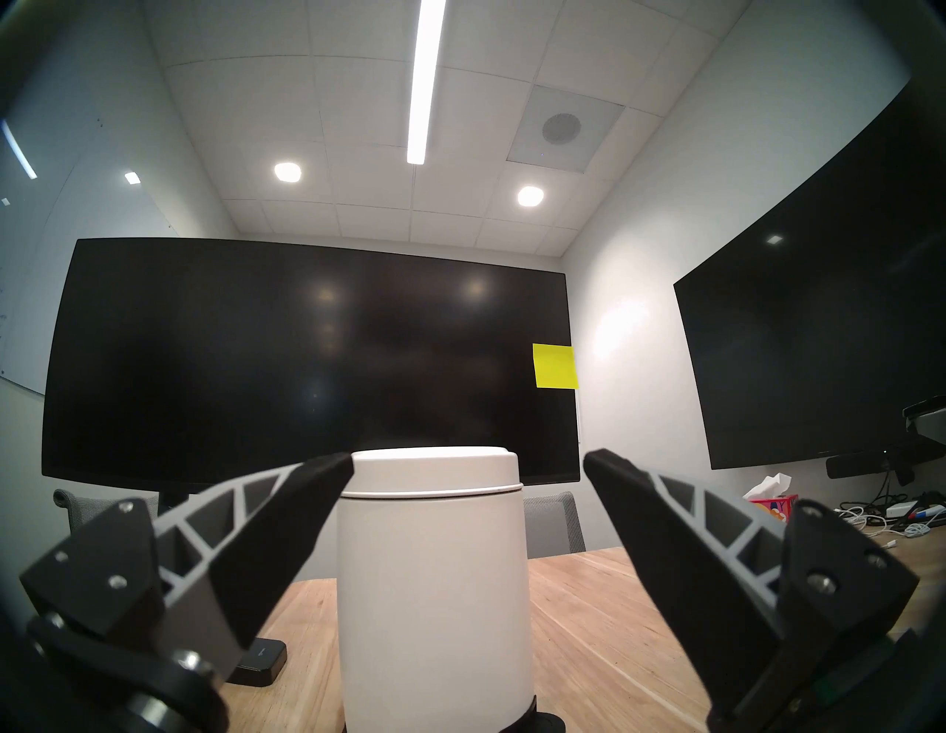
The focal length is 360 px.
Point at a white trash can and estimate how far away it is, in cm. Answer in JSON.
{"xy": [432, 589], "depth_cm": 24.0}
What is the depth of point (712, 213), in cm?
167.5
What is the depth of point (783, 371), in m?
1.20
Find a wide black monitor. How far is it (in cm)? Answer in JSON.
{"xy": [308, 367], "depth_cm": 48.4}
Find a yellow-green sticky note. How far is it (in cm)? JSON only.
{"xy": [556, 367], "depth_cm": 58.9}
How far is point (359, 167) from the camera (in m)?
2.44
